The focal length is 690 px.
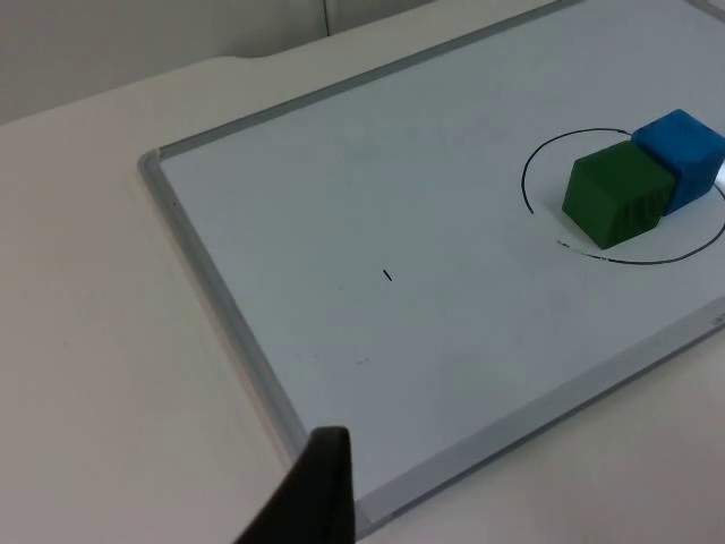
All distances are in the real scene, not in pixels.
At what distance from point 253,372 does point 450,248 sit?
0.567 feet

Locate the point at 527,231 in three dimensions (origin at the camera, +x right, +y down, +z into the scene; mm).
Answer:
(121, -40, 527)

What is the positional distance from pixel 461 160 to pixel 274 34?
0.290m

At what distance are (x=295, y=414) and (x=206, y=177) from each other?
0.250 m

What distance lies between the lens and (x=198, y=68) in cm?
71.1

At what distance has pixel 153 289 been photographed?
0.517 meters

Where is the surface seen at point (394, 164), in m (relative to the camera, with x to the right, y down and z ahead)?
(0.024, -0.101, 0.588)

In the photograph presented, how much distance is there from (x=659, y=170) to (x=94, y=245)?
42.5 cm

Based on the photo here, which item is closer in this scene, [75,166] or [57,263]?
[57,263]

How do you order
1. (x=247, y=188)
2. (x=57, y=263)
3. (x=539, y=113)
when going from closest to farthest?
(x=57, y=263) → (x=247, y=188) → (x=539, y=113)

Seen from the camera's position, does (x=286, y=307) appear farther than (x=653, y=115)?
No

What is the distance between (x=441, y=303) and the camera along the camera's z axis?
48.8 cm

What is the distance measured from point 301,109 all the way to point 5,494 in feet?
1.313

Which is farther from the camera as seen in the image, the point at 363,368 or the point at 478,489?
the point at 363,368

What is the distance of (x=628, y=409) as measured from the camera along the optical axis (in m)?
0.430

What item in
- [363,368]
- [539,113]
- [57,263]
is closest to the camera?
[363,368]

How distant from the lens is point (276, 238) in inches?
21.27

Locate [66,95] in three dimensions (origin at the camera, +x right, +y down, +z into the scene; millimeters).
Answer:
(-292, -183, 681)

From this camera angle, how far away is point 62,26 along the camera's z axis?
2.082 ft

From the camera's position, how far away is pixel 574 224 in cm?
52.7

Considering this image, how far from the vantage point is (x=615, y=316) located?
471mm

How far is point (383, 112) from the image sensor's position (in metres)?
0.637

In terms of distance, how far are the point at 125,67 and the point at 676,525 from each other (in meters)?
0.616
